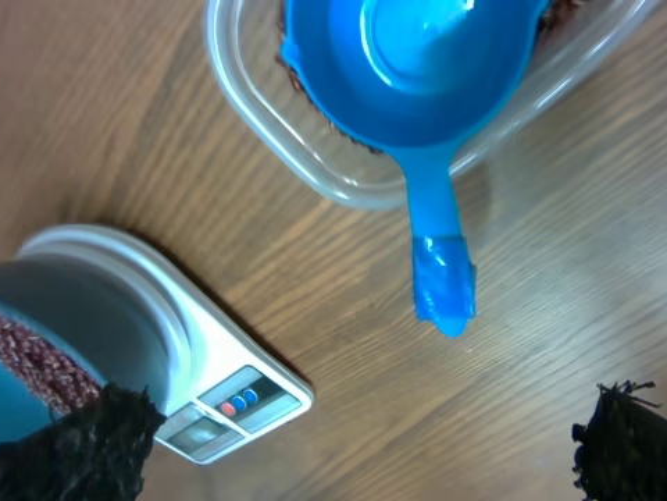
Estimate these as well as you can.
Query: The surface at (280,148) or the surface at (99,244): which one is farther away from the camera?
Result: The surface at (99,244).
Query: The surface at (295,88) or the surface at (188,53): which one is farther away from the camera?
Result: The surface at (188,53).
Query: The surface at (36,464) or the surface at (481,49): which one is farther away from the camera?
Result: The surface at (481,49).
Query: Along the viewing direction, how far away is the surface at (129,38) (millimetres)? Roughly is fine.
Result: 263 mm.
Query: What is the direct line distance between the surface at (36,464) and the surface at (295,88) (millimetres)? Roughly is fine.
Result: 173 mm.
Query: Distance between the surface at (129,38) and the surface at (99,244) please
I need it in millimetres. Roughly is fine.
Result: 129 mm.
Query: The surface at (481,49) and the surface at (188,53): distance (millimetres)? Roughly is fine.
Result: 169 mm.
